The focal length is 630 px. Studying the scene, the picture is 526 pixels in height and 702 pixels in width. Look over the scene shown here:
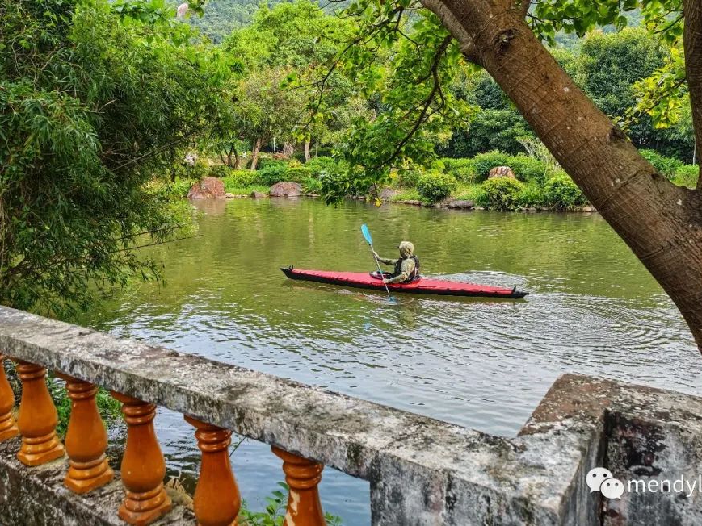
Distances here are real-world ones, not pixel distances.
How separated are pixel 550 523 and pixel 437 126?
488 centimetres

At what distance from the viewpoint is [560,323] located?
35.2 feet

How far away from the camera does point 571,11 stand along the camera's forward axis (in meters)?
4.14

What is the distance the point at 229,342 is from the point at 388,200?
903 inches

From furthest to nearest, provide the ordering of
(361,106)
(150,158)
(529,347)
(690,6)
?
(361,106) → (529,347) → (150,158) → (690,6)

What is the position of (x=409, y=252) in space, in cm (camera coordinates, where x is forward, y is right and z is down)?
(1300, 122, -21)

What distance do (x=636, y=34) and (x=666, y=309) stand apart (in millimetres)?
27767

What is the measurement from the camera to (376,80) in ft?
18.5

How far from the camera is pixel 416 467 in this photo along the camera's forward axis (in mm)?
1165

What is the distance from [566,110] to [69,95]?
12.7ft

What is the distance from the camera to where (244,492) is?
216 inches

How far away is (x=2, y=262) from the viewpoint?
485cm

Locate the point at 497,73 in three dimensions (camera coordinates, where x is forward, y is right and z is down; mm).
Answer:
(2428, 566, -733)

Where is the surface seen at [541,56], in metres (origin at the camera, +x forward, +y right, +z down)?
(2.35, 0.71, -0.77)

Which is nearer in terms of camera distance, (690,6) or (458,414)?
(690,6)

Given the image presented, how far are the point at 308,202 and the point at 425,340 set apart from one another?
74.0ft

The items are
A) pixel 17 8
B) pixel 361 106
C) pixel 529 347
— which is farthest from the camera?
pixel 361 106

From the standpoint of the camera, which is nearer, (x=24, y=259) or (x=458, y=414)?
(x=24, y=259)

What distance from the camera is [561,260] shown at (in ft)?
53.0

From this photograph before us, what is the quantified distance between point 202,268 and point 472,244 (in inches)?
324

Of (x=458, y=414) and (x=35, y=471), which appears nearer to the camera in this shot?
(x=35, y=471)

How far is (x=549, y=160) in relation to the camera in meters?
29.7

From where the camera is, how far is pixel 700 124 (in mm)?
2323
